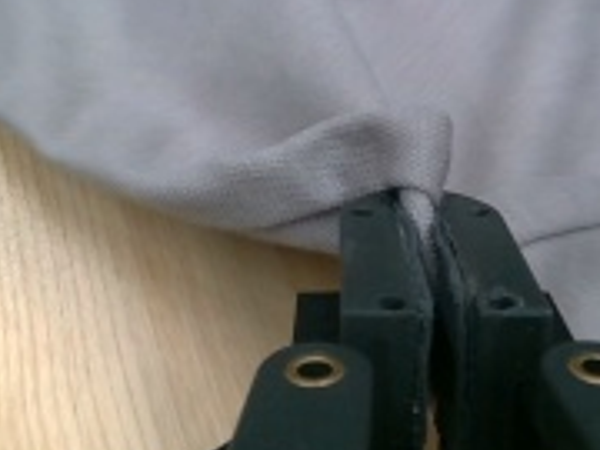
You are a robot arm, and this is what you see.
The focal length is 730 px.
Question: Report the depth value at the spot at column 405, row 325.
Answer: Approx. 7.7 cm.

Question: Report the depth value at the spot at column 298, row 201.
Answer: Approx. 12.3 cm.

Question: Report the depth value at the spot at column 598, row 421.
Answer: Approx. 6.1 cm.

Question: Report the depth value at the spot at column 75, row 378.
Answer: Approx. 14.3 cm.

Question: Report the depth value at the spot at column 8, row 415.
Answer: Approx. 14.2 cm.

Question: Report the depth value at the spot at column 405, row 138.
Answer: Approx. 11.8 cm.

